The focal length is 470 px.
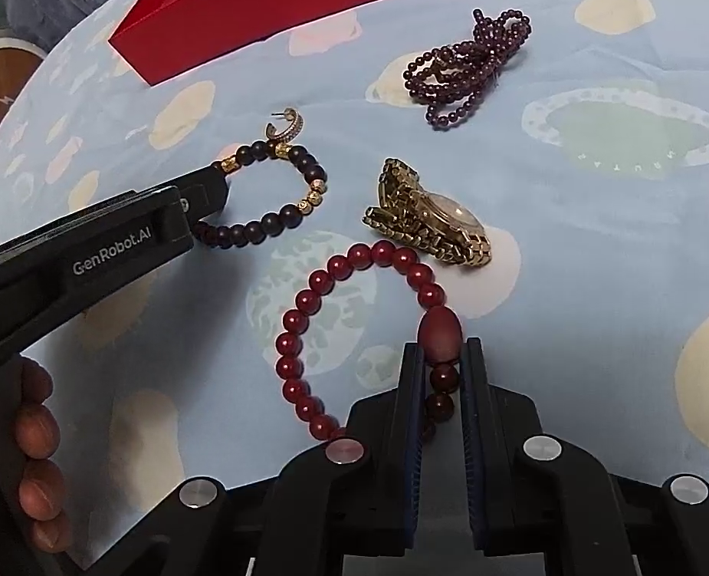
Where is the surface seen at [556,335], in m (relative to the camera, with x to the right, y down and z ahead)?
(0.053, 0.013, 0.117)

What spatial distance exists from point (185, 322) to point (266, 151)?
79 millimetres

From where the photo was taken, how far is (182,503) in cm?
7.0

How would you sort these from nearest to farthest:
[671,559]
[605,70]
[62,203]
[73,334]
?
[671,559]
[605,70]
[73,334]
[62,203]

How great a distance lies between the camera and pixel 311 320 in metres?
0.154

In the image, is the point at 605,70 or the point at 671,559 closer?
the point at 671,559

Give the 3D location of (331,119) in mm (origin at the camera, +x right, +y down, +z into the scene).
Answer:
(-11, -70, 191)

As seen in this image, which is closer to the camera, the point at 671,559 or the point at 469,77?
the point at 671,559

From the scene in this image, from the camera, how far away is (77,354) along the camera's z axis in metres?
0.209

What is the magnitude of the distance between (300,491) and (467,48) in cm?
15.0

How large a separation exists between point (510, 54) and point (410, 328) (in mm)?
113

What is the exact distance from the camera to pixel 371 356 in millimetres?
140

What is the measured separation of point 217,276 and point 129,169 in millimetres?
126

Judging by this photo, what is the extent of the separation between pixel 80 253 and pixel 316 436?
8.3 centimetres

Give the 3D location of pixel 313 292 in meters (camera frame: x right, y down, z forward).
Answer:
(-0.014, 0.002, 0.156)

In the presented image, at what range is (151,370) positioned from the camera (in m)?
0.180

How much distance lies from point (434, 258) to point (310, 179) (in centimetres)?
6.2

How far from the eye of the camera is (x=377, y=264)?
151 mm

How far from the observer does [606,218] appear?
12.2 cm

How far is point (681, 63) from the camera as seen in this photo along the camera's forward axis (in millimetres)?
128

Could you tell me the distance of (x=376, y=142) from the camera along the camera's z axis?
0.173m

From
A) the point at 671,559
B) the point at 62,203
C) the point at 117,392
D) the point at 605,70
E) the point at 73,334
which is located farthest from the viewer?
the point at 62,203

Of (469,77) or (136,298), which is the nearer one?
(469,77)
